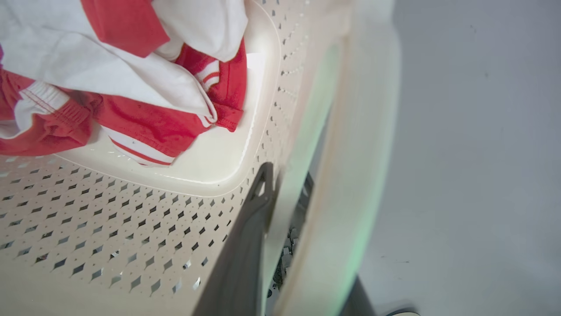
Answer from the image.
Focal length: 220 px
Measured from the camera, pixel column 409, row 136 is 211 mm away.
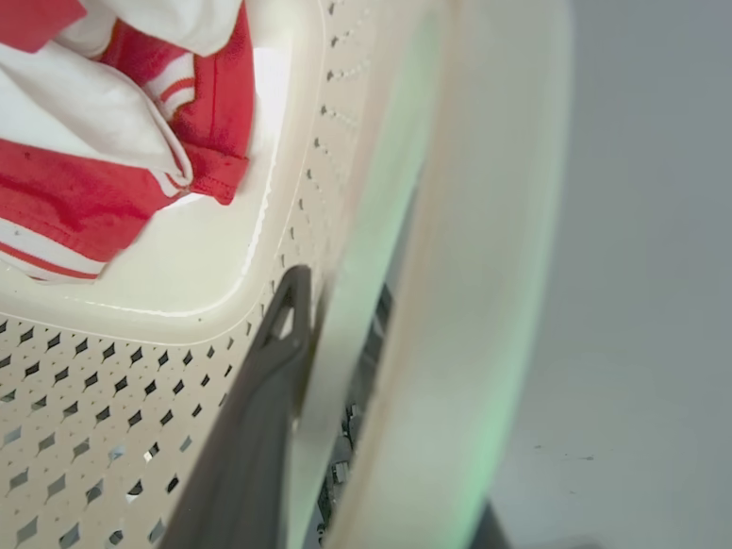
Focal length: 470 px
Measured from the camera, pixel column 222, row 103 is 181 mm away.
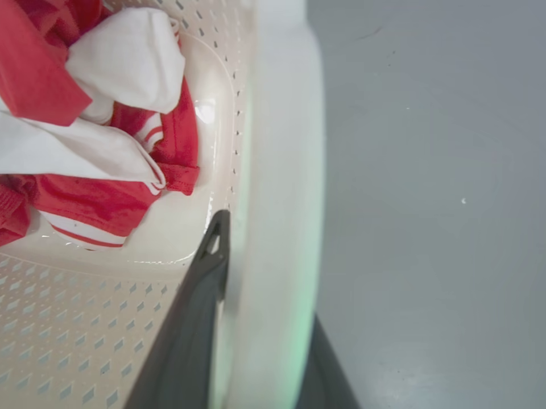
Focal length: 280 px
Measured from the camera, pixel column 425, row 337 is 247 mm away.
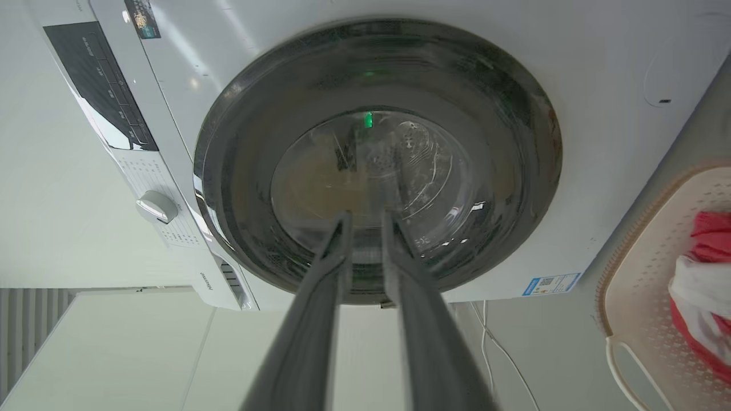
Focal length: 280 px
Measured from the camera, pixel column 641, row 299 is 387 mm away.
